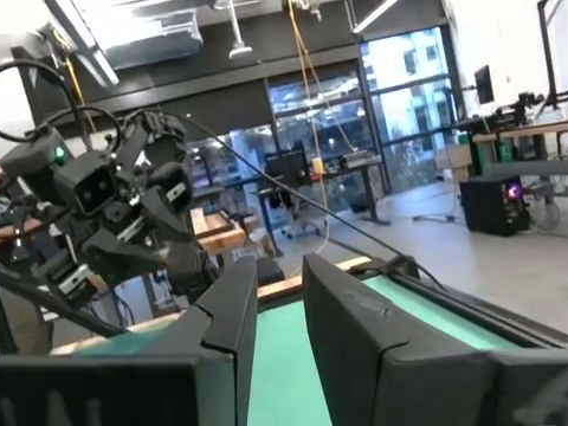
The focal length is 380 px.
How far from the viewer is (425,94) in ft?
13.410

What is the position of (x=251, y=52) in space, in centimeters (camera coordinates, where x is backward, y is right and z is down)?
(-362.1, -31.3, -152.2)

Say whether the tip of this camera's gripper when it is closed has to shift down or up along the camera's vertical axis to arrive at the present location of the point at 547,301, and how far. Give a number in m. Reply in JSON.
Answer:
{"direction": "down", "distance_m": 0.373}

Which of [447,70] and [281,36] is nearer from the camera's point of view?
[281,36]

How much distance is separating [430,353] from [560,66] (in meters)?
4.286

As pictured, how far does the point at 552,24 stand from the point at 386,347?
4358 millimetres

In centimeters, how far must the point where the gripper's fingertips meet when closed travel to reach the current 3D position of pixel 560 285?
221.8

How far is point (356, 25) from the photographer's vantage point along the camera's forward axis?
12.532ft

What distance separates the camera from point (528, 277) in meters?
2.013

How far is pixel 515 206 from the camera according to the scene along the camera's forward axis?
2.659 metres

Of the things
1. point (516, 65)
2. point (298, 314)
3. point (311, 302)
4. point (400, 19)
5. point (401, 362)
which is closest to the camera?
point (401, 362)

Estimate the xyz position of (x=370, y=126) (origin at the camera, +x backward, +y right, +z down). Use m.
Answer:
(-3.968, 0.868, -0.879)

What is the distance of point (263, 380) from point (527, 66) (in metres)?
3.862

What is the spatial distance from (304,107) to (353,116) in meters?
0.510

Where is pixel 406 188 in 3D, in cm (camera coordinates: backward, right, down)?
(-409.8, 125.4, -25.2)

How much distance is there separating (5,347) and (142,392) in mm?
780

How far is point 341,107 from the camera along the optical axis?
388.6 cm

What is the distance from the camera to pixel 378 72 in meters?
3.998

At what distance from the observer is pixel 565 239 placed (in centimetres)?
230.4

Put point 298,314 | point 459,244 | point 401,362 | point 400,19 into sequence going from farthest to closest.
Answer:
1. point 400,19
2. point 459,244
3. point 298,314
4. point 401,362

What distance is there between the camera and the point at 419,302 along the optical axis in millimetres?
492

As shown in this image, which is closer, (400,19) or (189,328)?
(189,328)

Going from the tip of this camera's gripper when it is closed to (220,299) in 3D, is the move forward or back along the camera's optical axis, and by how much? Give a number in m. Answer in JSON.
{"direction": "back", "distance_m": 0.035}

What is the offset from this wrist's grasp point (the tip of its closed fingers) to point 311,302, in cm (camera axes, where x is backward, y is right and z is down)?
(1.3, 0.6, 0.5)

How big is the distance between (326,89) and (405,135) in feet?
3.138

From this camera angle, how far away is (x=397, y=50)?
4.029 meters

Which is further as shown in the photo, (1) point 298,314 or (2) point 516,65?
(2) point 516,65
